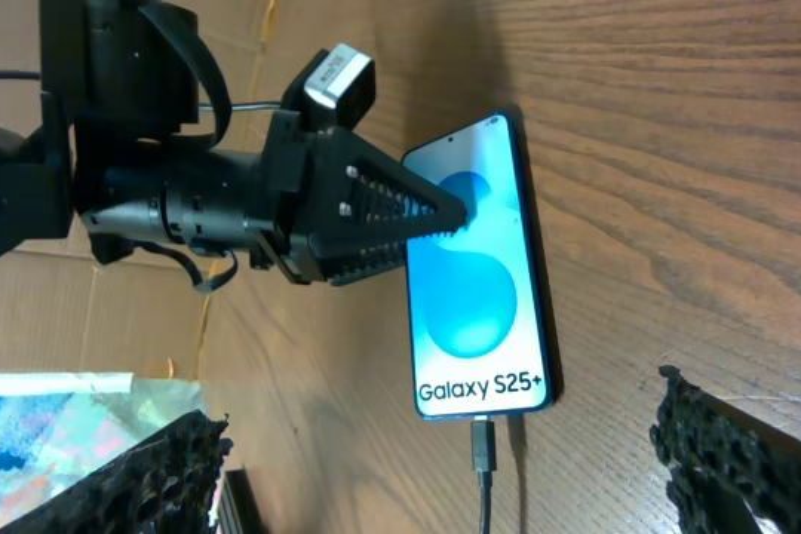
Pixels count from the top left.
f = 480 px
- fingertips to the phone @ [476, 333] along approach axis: 13 cm
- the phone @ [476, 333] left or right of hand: right
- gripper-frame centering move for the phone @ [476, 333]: right 3 cm, then down 6 cm
